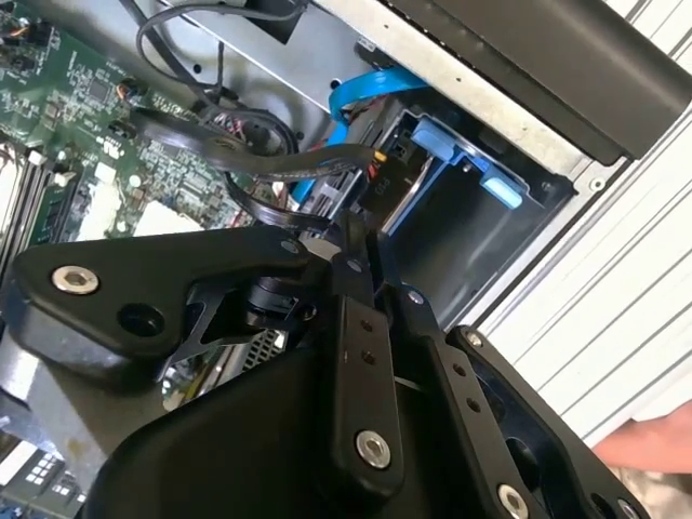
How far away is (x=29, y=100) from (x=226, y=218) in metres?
0.16

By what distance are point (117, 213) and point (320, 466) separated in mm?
320

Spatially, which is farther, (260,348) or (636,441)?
(636,441)

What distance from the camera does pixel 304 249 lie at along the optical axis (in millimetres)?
116

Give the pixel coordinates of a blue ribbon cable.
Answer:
(373, 87)

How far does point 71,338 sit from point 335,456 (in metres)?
0.04

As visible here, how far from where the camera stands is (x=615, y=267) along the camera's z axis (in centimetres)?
33.1

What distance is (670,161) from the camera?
0.975ft

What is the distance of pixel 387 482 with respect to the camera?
0.06 metres

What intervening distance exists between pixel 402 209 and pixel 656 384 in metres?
0.34

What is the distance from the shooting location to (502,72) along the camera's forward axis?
0.448ft

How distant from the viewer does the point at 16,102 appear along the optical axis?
0.30 meters

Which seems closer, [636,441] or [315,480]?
[315,480]

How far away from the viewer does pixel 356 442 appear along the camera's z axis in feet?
0.21

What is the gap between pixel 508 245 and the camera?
18.0 centimetres

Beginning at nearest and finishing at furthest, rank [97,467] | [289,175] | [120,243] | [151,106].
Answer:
1. [97,467]
2. [120,243]
3. [289,175]
4. [151,106]

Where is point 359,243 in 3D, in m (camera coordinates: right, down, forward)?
(0.005, -0.005, 0.140)

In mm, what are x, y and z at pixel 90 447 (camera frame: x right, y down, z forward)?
(-37, 28, 62)
